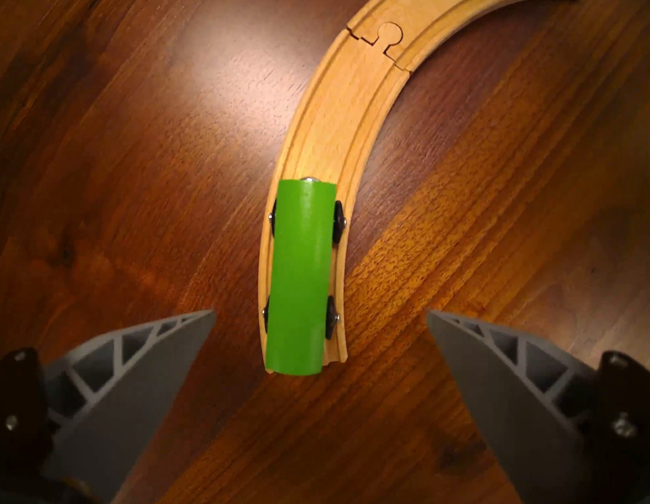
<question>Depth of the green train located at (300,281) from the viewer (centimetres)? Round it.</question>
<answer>13 centimetres</answer>
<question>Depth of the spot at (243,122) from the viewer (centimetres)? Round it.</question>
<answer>15 centimetres</answer>
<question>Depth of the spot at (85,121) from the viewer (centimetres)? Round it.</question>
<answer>15 centimetres</answer>
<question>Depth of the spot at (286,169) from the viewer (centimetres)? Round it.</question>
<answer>15 centimetres</answer>
